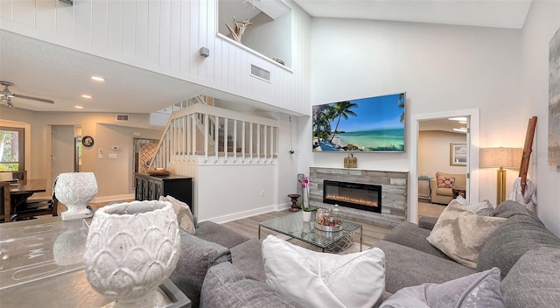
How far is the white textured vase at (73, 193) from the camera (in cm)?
124.0
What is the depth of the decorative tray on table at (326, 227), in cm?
253.3
